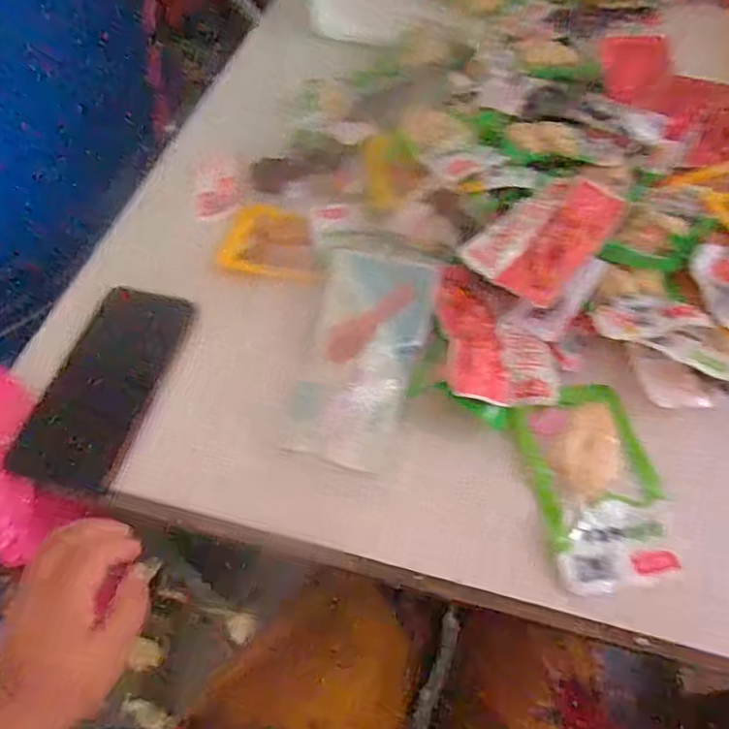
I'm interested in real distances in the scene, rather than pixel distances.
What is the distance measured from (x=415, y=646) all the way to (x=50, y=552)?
25.3cm

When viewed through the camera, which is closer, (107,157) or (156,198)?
(156,198)

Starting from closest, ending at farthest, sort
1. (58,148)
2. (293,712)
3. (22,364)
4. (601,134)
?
(293,712) < (22,364) < (601,134) < (58,148)

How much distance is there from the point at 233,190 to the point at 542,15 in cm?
39.2

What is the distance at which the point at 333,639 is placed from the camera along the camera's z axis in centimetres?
41.9

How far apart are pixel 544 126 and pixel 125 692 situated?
54.0 centimetres

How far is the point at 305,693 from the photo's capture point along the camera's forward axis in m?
0.402

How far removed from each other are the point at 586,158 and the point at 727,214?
120mm

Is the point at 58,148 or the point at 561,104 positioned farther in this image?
the point at 58,148

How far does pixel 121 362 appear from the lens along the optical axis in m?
0.437

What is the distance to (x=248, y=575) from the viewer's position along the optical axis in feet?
1.286

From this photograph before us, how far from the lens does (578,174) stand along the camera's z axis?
0.498 meters

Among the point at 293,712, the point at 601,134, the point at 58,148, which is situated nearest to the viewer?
the point at 293,712

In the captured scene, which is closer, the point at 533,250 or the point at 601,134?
the point at 533,250

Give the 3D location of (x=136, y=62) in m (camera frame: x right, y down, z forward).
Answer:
(-0.298, -0.394, 0.768)

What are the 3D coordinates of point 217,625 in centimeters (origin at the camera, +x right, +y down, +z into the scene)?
(-9.4, 16.7, 37.6)

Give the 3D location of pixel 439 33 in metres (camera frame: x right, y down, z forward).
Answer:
(0.077, -0.338, 0.600)

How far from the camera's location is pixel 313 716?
1.307ft

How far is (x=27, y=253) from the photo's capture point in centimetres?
76.2

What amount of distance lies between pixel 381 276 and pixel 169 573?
0.259 metres

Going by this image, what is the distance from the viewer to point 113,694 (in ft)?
1.097

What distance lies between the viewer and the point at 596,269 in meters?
0.446

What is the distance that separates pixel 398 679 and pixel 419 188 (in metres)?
0.379
